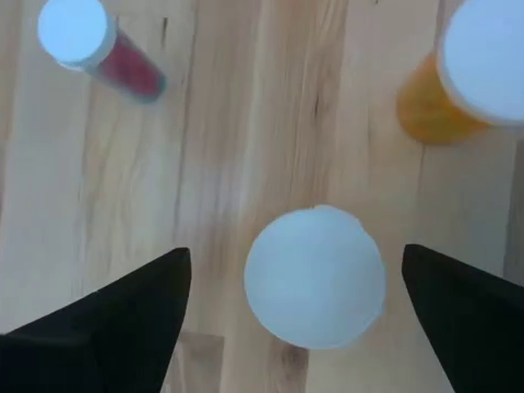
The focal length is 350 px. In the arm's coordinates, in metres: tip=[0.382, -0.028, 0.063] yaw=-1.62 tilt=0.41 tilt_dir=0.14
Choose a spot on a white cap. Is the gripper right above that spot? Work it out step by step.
White cap: pixel (314, 278)
Going straight down, the gripper lands at: (294, 260)
Offset right in the picture ≈ 0.006 m
Offset up in the picture ≈ -0.006 m
Picture right, in the arm's axes = (cos(yaw), sin(yaw)) = (cos(-1.62), sin(-1.62)) = (-0.049, -0.999)
Picture up, in the arm's axes = (-sin(yaw), cos(yaw)) = (0.999, -0.049)
Move = offset right * picture right + offset up * picture up = 0.006 * (-0.049, -0.999) + (-0.006) * (0.999, -0.049) = (-0.006, -0.006) m
Goal = tip + move = (0.382, -0.028) + (-0.006, -0.006) = (0.376, -0.034) m
Distance to move = sqrt((-0.006)^2 + (-0.006)^2) = 0.008 m
Lined up (within 0.02 m)? 0.008 < 0.02, so yes
